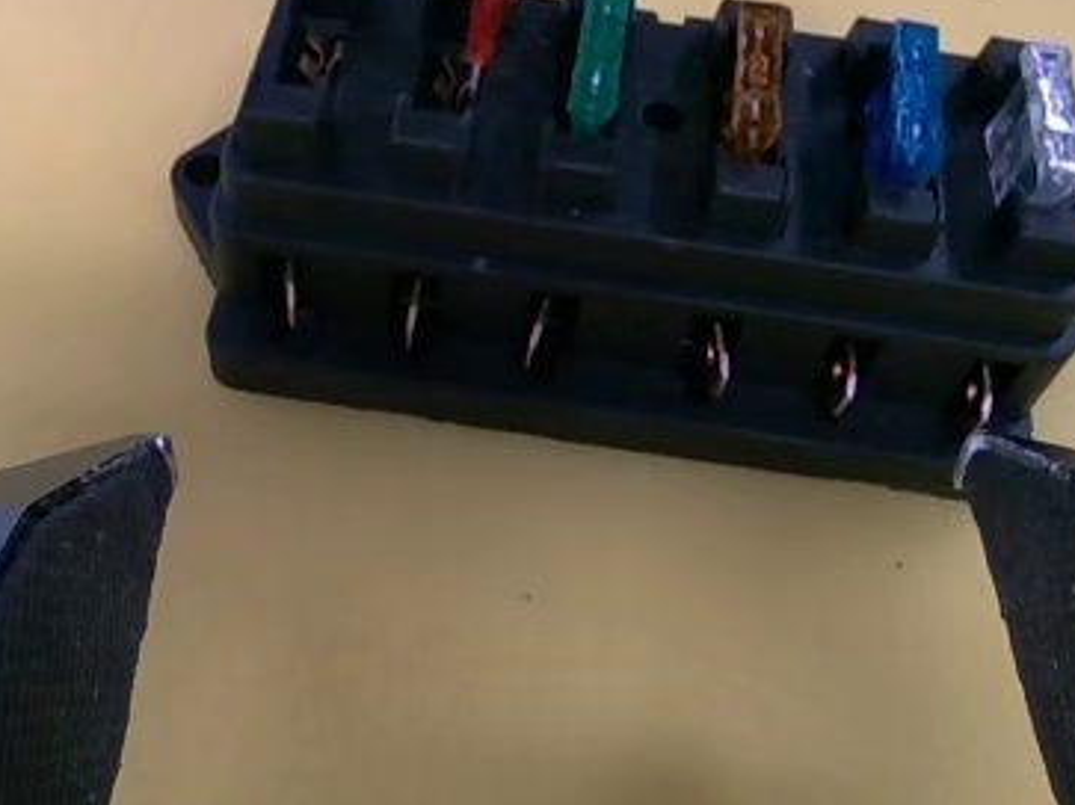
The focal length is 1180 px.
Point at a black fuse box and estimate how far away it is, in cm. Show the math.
Pixel: (433, 253)
Edge pixels: (604, 442), (667, 26)
Apparent span = √((667 - 604)² + (442 - 26)²) = 421 px
True span ≈ 4.8 cm
Depth = focal length · true span / apparent span = 1180 · 4.8 / 421 = 13.5 cm
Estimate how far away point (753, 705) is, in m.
0.121
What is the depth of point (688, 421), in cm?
13.2
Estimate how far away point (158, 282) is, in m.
0.147
